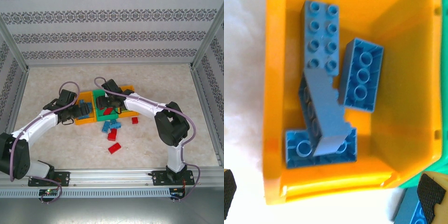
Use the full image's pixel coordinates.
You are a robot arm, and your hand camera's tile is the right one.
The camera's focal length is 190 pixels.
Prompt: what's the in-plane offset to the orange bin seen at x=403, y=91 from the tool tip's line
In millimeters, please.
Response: right by 64 mm, up by 19 mm

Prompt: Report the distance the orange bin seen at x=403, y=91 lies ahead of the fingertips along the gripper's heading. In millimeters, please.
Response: 77 mm

